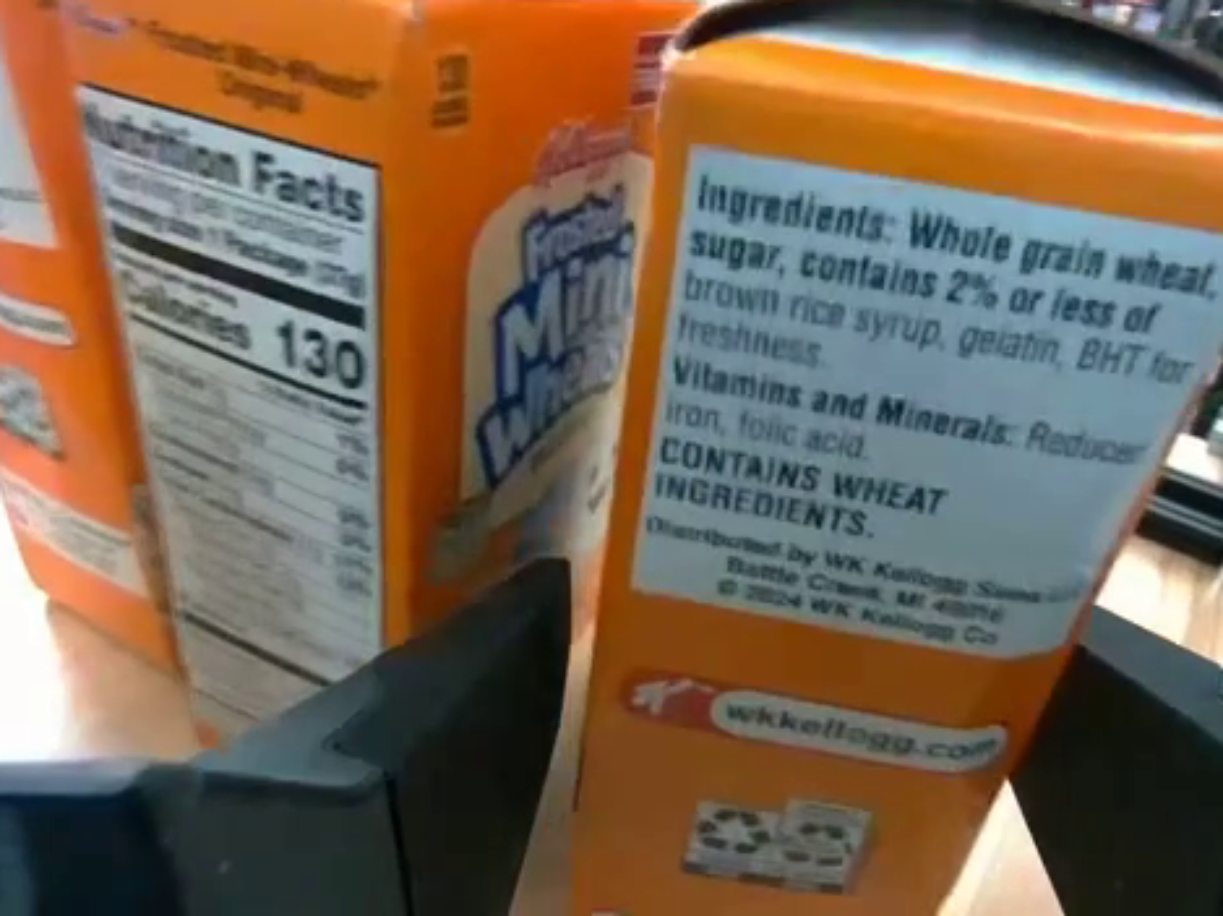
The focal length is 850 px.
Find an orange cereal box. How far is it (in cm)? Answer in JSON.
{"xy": [906, 447], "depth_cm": 6.0}
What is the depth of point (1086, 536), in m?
0.062
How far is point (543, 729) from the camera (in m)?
0.092
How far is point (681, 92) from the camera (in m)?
0.050
